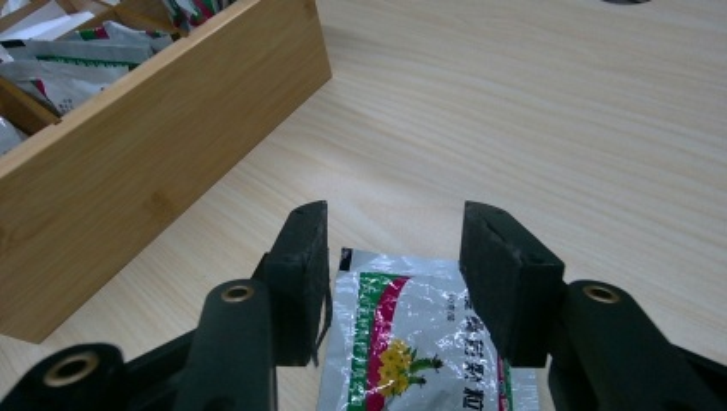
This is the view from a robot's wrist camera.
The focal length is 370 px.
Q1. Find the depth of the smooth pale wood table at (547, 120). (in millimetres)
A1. 220 mm.

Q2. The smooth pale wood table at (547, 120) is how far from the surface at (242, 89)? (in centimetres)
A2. 17.9 cm.

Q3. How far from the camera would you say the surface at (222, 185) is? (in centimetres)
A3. 22.2 cm.

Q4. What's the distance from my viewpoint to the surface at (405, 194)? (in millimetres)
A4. 202 mm.

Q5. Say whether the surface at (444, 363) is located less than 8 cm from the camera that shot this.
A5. No.

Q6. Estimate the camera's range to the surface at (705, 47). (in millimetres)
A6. 239 mm.

